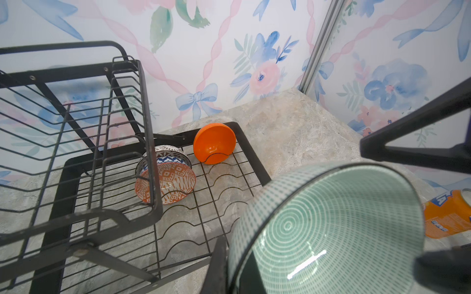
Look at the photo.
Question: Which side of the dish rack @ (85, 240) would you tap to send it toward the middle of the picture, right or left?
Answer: Left.

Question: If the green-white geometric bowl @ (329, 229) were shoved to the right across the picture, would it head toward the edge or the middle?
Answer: The edge.

